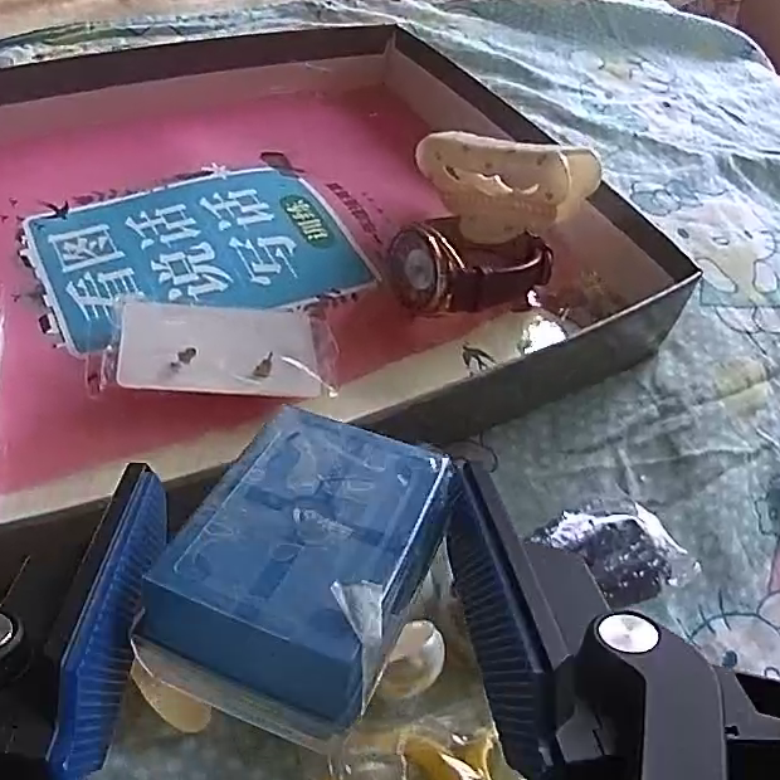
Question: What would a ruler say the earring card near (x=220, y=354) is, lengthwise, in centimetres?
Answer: 7.1 cm

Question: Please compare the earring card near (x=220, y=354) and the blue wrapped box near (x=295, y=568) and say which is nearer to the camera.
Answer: the blue wrapped box

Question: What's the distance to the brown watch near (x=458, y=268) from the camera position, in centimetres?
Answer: 26.2 cm

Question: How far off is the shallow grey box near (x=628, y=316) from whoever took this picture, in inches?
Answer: 9.8 in

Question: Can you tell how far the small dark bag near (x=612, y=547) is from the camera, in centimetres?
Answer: 20.3 cm

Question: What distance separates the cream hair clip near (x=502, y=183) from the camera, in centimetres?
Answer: 29.2 cm

